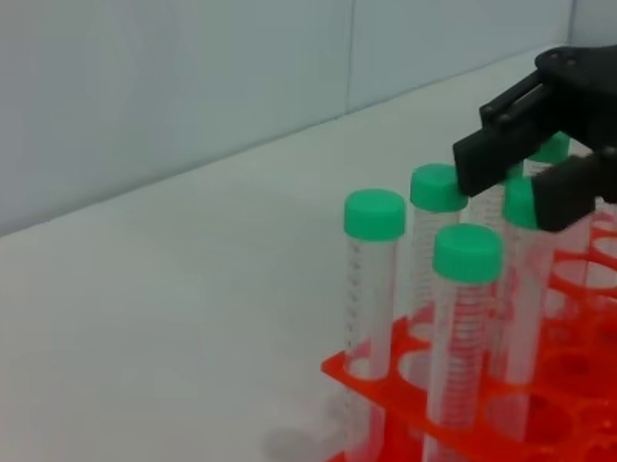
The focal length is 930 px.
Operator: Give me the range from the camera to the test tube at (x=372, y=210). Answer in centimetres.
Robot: 30.9 centimetres
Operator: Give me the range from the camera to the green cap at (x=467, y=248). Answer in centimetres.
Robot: 28.6 centimetres
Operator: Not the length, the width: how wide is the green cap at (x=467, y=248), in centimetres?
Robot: 2.0 centimetres
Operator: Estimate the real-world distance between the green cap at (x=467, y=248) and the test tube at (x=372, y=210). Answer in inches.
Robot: 1.4 inches
